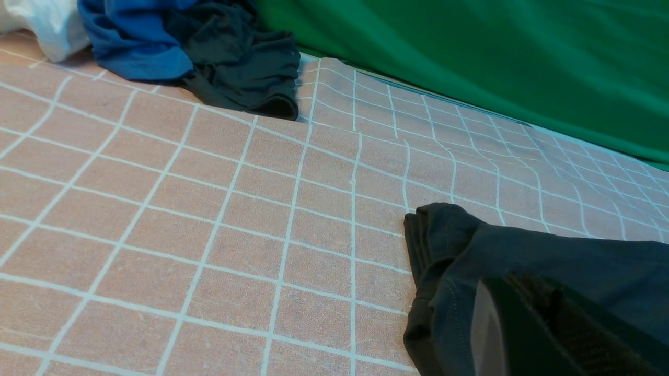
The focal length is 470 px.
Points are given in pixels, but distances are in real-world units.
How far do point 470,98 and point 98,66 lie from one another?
0.464 meters

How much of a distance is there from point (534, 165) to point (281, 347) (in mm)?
397

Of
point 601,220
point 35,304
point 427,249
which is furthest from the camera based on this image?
point 601,220

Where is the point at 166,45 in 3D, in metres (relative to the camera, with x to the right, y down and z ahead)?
(-0.165, -0.145, 0.462)

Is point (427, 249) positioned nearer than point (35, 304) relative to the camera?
No

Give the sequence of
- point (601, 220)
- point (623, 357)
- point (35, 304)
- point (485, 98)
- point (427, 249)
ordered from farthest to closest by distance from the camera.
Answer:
point (485, 98), point (601, 220), point (427, 249), point (35, 304), point (623, 357)

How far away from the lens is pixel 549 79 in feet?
2.116

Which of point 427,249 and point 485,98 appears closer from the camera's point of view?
point 427,249

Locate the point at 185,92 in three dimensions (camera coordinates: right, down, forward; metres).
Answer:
(-0.144, -0.097, 0.452)

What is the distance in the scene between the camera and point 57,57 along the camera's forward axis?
0.409 metres

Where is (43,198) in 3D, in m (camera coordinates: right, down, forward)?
(-0.179, 0.003, 0.289)

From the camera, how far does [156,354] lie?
232 mm

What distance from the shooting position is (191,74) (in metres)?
0.464

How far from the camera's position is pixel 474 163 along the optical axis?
478 millimetres

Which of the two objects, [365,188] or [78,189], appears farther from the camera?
[365,188]

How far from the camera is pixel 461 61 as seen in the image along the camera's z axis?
24.95 inches

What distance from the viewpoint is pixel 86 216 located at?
28.8 centimetres

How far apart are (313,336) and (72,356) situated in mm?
120

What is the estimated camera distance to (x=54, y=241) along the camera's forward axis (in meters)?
0.267

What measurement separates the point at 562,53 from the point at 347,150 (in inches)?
14.82

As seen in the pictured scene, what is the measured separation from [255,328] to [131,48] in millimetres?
305

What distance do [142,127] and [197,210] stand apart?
102mm

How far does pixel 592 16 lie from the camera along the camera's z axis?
600mm
